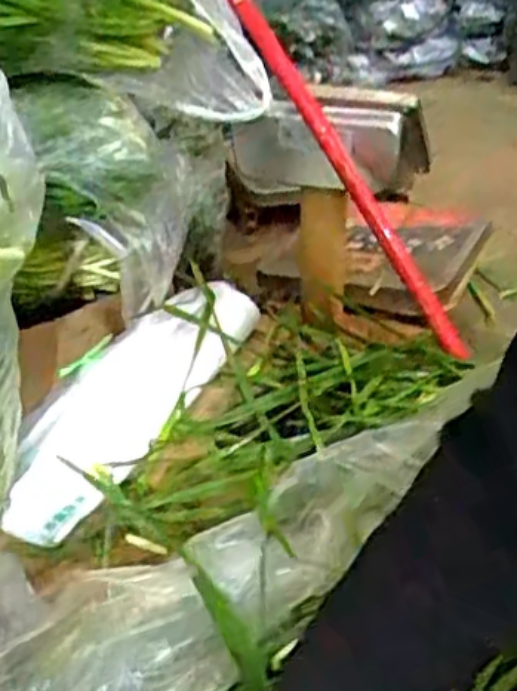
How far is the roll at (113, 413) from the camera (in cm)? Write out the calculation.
Edge pixels: (237, 289), (0, 527)
Real size ≈ 34.2 cm
Size in pixels = √((237 − 0)² + (527 − 289)²) = 336 px
Focal length ≈ 860 px
Depth = focal length × real size ÷ size in pixels = 860 × 34.2 ÷ 336 = 87.5 cm
